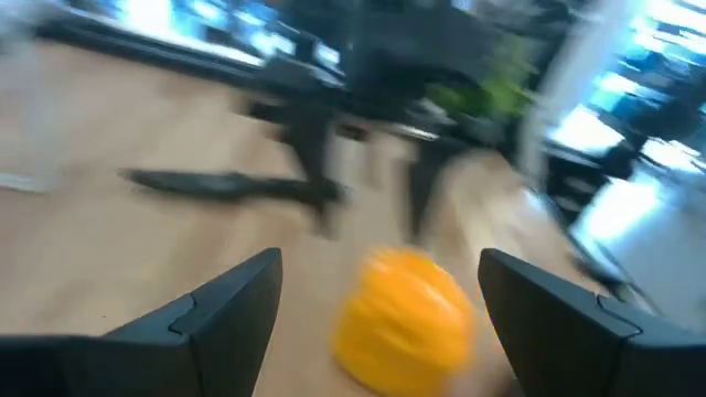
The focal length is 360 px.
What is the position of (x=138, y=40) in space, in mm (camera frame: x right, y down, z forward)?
(-340, -254, 555)

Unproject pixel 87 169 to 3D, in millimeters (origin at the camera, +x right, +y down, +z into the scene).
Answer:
(-232, -28, 306)

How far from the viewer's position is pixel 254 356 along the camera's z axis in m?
0.082

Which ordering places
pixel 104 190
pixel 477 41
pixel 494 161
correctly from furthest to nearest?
pixel 494 161 → pixel 104 190 → pixel 477 41

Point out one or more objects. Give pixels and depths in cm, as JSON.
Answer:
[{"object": "yellow fruit", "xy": [403, 320], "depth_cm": 17.8}]

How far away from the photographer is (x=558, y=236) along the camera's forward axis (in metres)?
0.426

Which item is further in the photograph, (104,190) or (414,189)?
(104,190)

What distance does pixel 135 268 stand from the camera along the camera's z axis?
0.782 feet

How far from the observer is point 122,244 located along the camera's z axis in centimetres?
25.2

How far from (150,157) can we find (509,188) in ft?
1.464

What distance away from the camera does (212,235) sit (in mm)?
282

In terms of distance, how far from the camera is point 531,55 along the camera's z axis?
0.530 meters

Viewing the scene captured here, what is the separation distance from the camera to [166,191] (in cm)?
30.4

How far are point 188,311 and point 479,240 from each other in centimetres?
34.9

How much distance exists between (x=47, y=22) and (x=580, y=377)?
72.1cm

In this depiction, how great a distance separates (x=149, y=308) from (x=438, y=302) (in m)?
0.173

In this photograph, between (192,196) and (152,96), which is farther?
(152,96)

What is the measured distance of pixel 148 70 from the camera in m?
0.515
